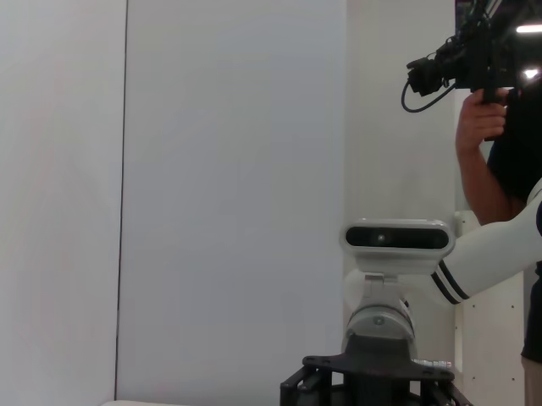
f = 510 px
Compute the norm of the vector from the surface at x=27, y=298 to the surface at x=139, y=289. Report lengths in m. Answer in a sentence. I'd say 0.249 m.
Does the camera see the surface at x=27, y=298 from a shorter distance than the surface at x=139, y=289? Write 1 for yes and 0 for no. 1
Need the farther of the surface at x=111, y=301 and the surface at x=43, y=19 from the camera. Answer in a sentence. The surface at x=111, y=301 is the farther one.
How much distance separates the camera from the surface at x=284, y=275 in m? Tell me briefly. 0.868 m, roughly.
